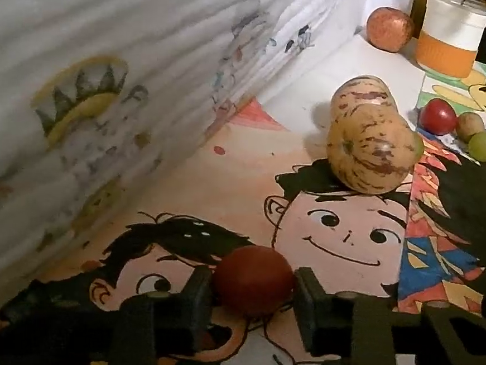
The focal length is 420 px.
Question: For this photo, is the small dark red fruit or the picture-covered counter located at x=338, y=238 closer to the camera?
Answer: small dark red fruit

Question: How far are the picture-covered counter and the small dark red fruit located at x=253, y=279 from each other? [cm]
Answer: 7.6

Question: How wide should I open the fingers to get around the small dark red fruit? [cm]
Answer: 3.2

